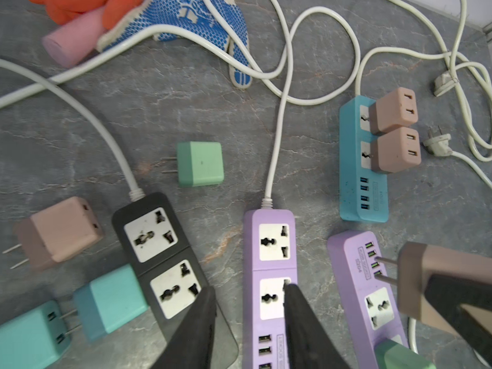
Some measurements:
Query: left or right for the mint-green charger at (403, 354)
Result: right
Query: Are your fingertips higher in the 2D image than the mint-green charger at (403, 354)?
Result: yes
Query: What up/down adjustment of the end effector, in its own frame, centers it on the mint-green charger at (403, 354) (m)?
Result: down: 0.150 m
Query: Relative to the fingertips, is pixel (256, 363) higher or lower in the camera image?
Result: lower
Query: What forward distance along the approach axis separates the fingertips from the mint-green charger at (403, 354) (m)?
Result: 0.049 m
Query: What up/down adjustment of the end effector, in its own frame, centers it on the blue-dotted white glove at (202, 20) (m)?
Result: up: 0.134 m
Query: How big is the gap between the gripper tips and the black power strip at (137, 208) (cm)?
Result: 13.5 cm
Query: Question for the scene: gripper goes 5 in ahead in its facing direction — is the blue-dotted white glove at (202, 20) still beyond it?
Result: yes
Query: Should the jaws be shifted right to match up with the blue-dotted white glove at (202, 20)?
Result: no
